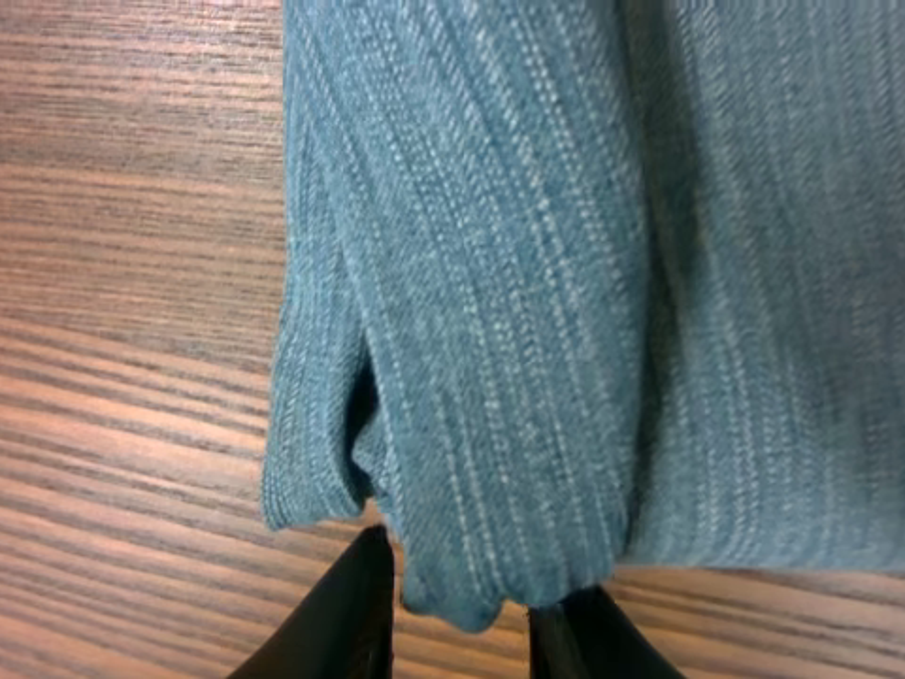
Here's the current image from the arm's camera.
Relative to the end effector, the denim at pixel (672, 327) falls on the right.
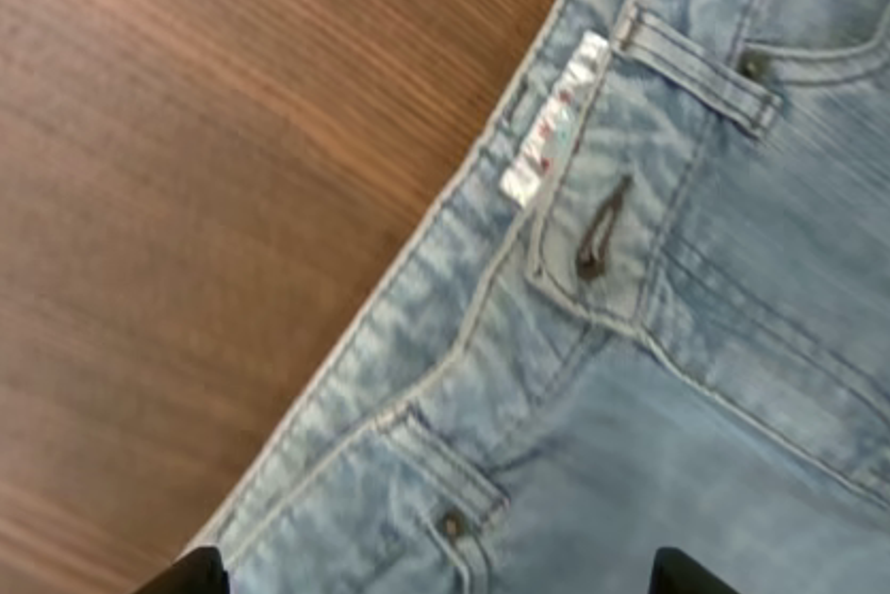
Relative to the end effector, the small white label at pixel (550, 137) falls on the right.
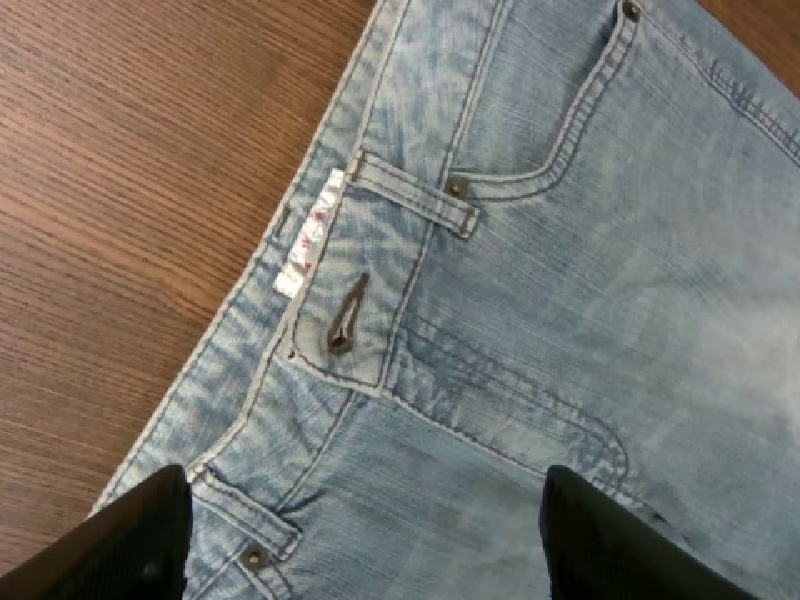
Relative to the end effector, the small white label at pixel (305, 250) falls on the left.
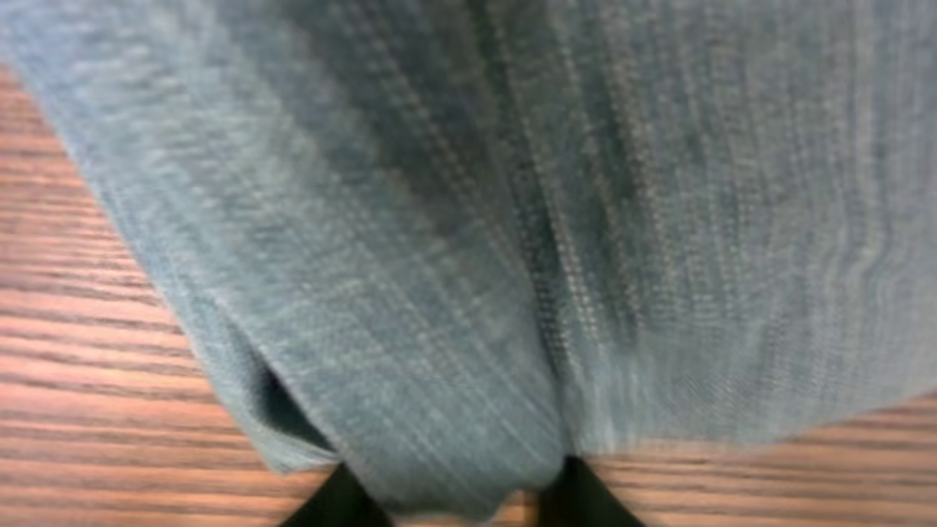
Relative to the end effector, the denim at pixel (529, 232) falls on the right.
